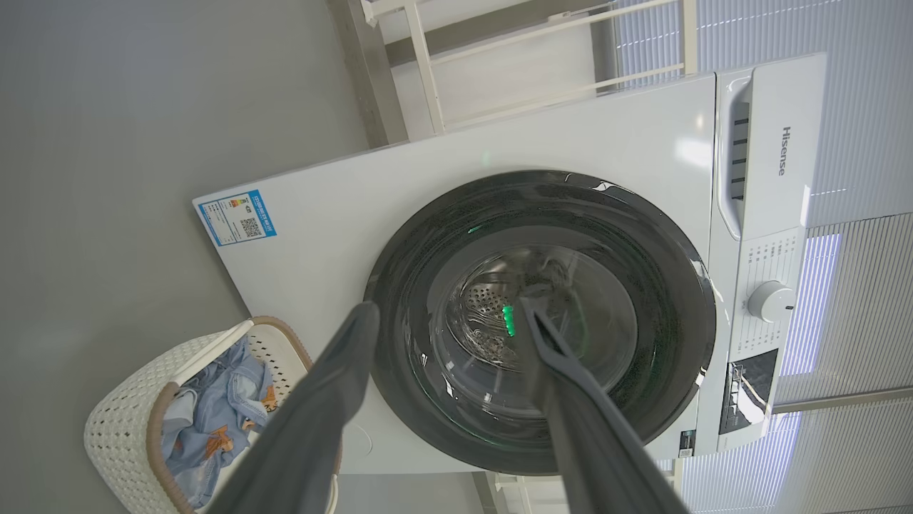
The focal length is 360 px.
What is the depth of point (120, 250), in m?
0.415
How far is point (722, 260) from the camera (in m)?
0.422
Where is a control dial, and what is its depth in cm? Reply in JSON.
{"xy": [772, 302], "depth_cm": 42.2}
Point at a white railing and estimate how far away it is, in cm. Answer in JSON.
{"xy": [553, 27], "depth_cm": 89.2}
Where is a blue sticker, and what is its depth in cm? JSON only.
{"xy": [236, 215], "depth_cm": 48.6}
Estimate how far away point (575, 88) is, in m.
0.984
